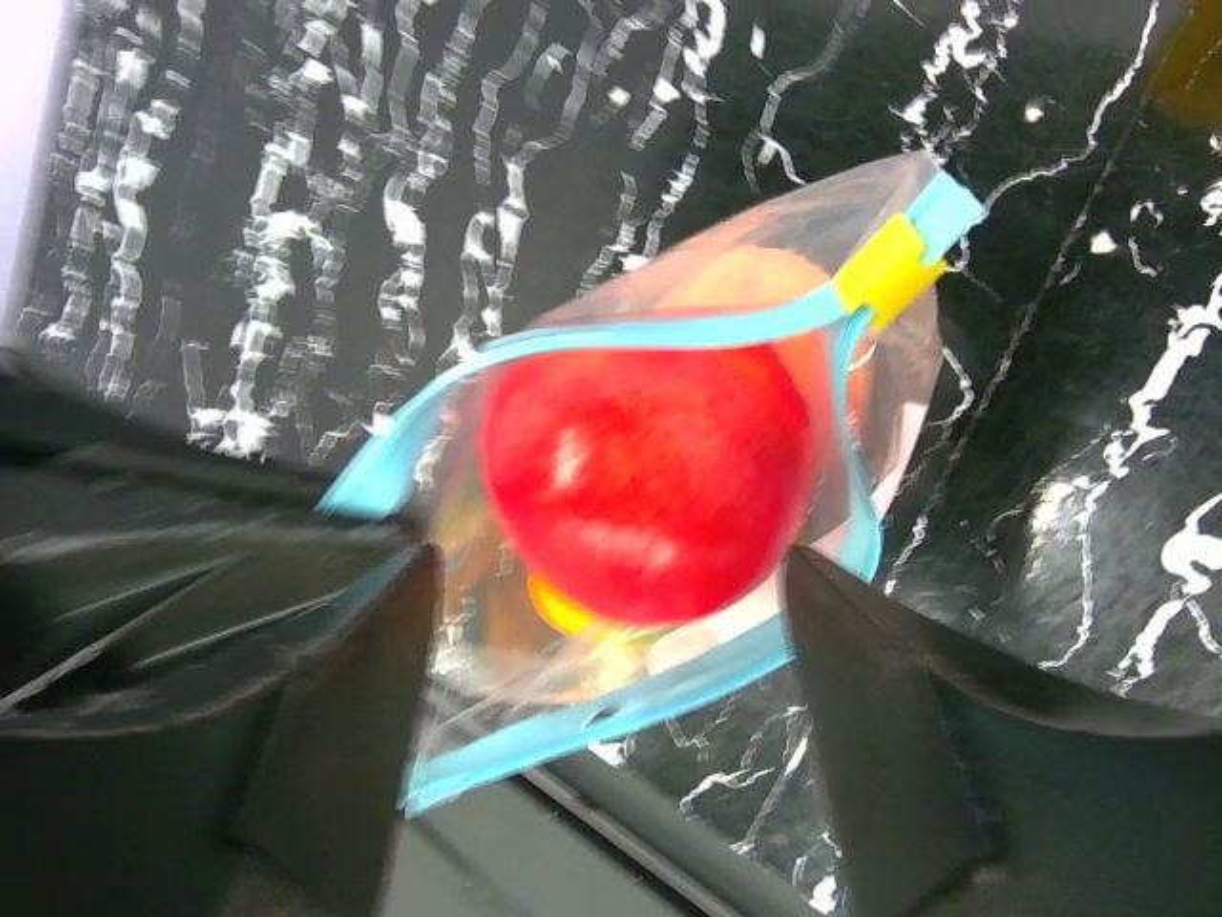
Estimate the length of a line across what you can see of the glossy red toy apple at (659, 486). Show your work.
Real size ~ 6.9 cm
Edge pixels: (489, 492), (813, 482)
Apparent size = sqrt((813 - 489)**2 + (492 - 482)**2) = 324 px
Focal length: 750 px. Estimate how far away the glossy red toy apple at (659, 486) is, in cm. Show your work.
Distance from the camera = focal length * real size / apparent size = 750 * 6.9 / 324 = 16.0 cm
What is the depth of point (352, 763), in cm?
10.1
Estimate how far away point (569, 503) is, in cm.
14.7
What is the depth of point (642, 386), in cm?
14.5
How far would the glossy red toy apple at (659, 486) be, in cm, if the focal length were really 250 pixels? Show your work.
Distance from the camera = focal length * real size / apparent size = 250 * 6.9 / 324 = 5.3 cm
